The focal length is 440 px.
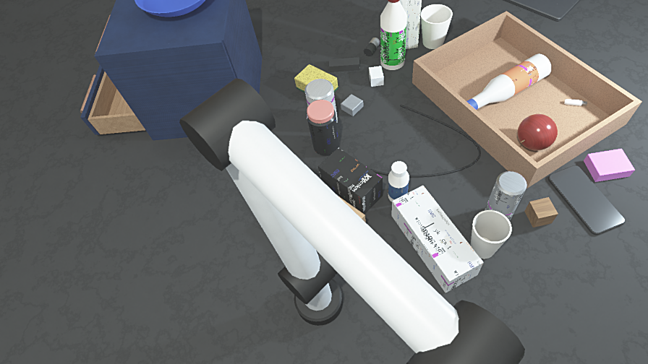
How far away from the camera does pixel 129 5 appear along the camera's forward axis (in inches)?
39.64

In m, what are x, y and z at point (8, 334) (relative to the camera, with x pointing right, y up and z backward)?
(-0.645, -0.311, -0.909)

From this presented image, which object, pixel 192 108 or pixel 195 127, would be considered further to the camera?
pixel 192 108

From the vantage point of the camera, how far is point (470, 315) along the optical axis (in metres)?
0.385

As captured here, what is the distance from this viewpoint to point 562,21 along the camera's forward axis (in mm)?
1225

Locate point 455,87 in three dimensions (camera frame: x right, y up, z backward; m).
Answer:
(0.334, 0.242, -1.134)

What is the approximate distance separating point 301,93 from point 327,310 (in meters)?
0.599

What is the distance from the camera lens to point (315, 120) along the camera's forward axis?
95.8 centimetres

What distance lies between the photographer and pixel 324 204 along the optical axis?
424 millimetres

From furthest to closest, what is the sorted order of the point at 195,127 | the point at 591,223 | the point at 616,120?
the point at 616,120 → the point at 591,223 → the point at 195,127

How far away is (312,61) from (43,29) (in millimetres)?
949

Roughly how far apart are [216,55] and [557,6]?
960mm

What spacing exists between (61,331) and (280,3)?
42.55 inches

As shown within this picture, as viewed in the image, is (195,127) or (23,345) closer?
(195,127)

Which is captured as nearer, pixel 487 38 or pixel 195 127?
pixel 195 127

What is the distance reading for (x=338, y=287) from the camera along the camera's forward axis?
0.849 metres

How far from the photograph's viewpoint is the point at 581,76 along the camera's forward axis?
3.433 ft

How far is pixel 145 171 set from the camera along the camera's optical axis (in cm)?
110.1

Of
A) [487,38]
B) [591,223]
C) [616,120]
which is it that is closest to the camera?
[591,223]

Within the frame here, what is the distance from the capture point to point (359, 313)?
2.795ft

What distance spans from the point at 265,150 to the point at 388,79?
0.806 m

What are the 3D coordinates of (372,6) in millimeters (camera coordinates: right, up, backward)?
(148, 533, -1351)

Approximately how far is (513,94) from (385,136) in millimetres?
323
